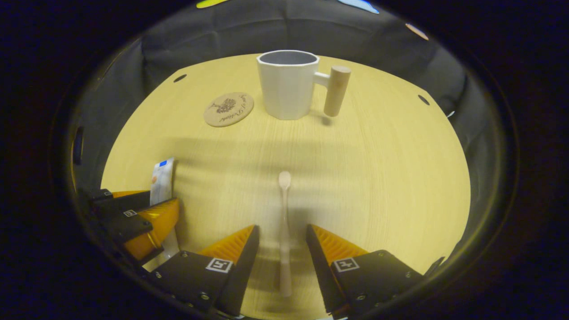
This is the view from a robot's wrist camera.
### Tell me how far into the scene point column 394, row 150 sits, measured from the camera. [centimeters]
18.4

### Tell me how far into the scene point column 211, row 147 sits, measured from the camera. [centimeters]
18.8

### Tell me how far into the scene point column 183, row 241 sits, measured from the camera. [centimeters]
12.7

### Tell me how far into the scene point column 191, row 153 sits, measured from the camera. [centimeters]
18.5

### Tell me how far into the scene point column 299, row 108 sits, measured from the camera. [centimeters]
19.0

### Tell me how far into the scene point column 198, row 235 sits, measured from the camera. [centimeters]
13.3

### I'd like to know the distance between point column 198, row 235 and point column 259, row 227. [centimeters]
8.0

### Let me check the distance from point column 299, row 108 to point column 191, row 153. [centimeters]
16.8

